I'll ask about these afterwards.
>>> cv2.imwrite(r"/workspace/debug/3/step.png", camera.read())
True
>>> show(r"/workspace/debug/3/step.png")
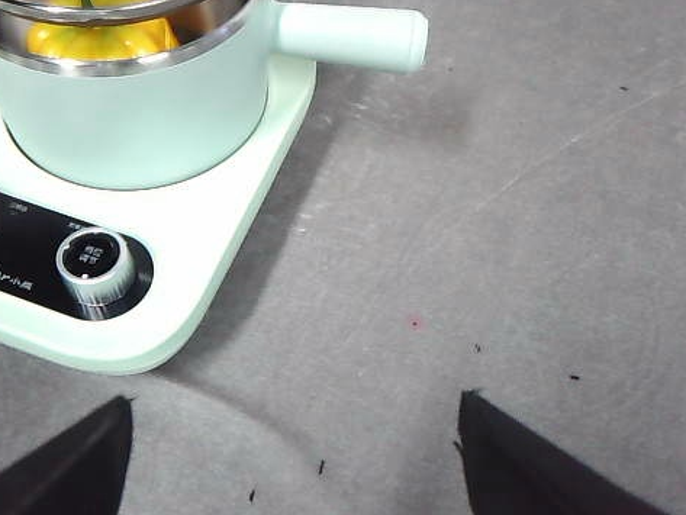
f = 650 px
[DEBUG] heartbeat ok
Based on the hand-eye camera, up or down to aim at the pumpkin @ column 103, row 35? up
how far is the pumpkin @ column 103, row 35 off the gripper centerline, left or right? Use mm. 96 left
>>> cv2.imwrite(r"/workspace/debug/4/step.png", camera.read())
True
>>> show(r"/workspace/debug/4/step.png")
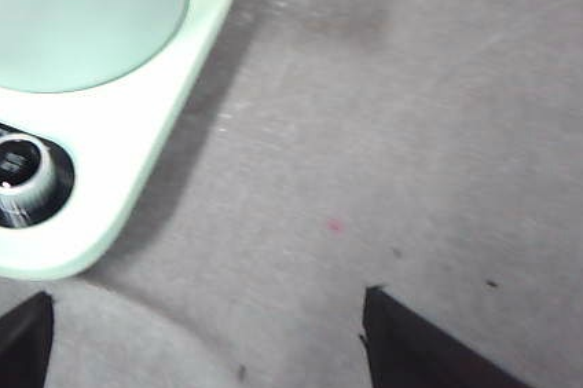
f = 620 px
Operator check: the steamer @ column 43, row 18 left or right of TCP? left
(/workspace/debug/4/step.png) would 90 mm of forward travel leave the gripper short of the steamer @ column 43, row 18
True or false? true
